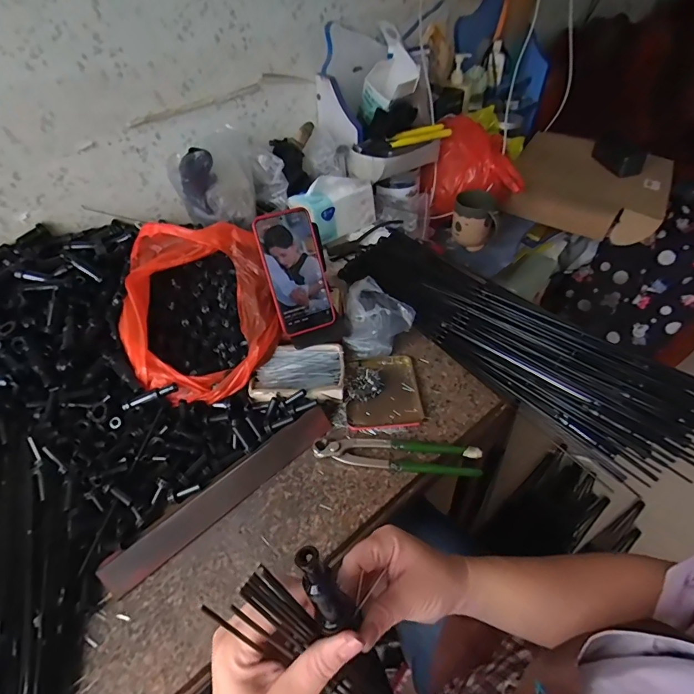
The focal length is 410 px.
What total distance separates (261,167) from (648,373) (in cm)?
68.0

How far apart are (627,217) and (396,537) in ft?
2.947

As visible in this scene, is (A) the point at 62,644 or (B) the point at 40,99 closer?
(A) the point at 62,644

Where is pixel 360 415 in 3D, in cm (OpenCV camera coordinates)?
(1.8, 9.2, 55.2)

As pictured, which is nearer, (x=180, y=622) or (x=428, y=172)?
(x=180, y=622)

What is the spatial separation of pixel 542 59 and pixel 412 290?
0.866 metres

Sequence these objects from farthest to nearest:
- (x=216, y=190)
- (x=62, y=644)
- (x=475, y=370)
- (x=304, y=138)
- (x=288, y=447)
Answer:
1. (x=304, y=138)
2. (x=216, y=190)
3. (x=475, y=370)
4. (x=288, y=447)
5. (x=62, y=644)

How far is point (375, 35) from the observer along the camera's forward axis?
0.851m

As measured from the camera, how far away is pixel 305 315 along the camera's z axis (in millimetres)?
578

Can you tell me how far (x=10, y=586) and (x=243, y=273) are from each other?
42.2 cm

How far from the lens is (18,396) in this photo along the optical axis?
20.21 inches

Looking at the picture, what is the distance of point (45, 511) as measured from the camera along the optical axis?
438mm

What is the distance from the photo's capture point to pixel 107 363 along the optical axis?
542 millimetres

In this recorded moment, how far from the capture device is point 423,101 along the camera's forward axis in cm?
86.7

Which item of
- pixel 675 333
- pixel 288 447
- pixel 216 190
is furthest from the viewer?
pixel 675 333

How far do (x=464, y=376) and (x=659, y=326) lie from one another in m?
0.935

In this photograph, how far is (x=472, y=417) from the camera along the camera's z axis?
540 millimetres

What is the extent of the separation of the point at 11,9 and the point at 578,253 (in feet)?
4.302

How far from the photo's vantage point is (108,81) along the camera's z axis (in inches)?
24.69

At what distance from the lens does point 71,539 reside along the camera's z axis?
16.85 inches

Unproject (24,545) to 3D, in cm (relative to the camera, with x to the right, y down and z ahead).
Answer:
(-32.3, 19.9, 41.2)

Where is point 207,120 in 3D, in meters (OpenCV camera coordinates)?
(-0.252, -0.410, 0.744)

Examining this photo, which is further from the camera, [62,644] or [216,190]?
[216,190]
